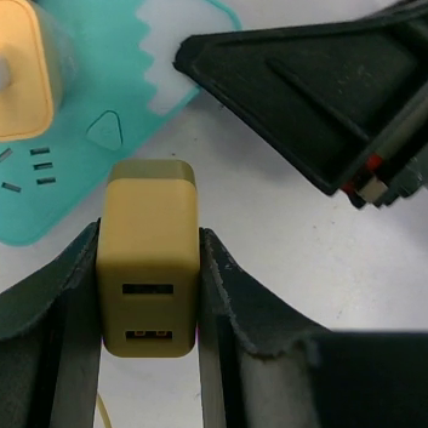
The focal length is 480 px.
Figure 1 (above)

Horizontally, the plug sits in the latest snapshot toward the left.
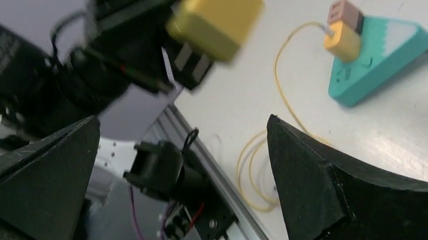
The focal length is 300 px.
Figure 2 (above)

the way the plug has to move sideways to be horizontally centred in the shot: left.
